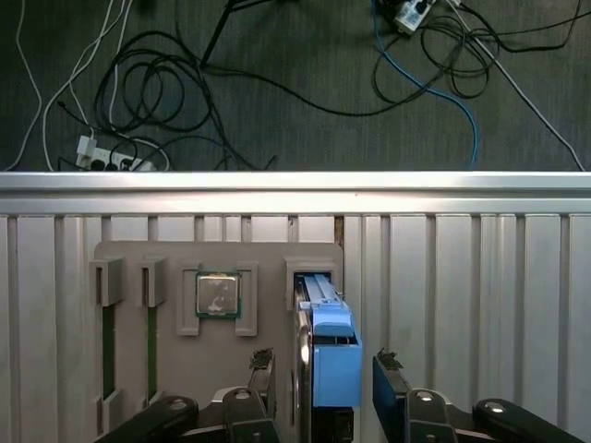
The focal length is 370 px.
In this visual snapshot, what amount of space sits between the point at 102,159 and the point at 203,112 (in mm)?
342

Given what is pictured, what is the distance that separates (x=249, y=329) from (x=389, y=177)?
6.78 inches

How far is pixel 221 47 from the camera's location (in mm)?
1130

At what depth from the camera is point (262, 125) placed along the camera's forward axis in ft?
3.727

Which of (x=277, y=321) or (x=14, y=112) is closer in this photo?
(x=277, y=321)

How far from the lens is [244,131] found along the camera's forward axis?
1.136 meters

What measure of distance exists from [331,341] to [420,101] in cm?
114.5

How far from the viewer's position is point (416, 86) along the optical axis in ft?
3.747

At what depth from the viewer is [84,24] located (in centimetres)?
113.3

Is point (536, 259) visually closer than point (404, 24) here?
Yes

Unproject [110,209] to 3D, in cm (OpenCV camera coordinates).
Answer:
(-15.7, -1.4, 30.8)

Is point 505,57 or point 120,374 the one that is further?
point 505,57

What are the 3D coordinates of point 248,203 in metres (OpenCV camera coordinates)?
(-0.039, -0.019, 0.311)

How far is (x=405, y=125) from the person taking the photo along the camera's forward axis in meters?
1.145

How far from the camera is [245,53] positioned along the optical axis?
113.1 cm

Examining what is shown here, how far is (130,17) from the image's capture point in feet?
3.710

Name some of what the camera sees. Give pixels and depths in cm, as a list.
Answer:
- disk (331, 370): 15.4 cm
- square chip (219, 295): 29.2 cm
- grey holder block (269, 278): 30.4 cm

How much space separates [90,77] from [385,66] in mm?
929
